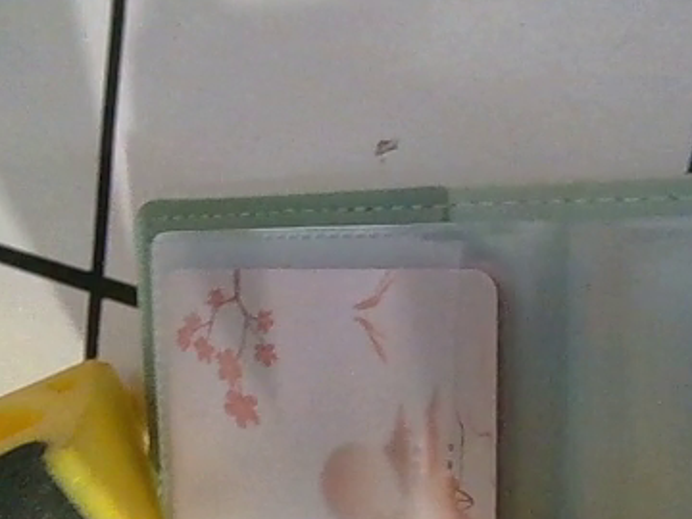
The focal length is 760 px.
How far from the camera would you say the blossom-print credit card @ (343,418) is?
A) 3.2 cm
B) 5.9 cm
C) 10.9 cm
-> C)
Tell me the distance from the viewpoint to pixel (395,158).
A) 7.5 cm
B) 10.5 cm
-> B)
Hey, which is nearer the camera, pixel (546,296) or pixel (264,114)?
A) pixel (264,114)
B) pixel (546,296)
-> B)
